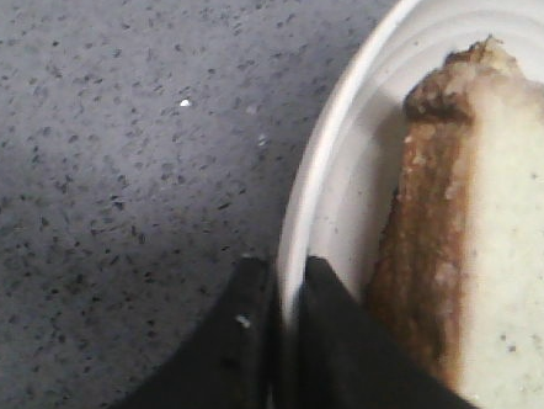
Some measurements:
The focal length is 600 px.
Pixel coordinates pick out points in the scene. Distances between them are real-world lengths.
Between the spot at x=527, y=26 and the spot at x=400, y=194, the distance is 8.0 cm.
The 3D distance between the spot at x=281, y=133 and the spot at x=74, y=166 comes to 7.2 cm.
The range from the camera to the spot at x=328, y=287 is 10.5 cm.
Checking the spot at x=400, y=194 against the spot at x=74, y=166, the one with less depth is the spot at x=400, y=194.
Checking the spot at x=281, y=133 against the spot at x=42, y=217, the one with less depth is the spot at x=42, y=217.
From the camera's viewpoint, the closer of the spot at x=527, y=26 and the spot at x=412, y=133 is the spot at x=412, y=133.
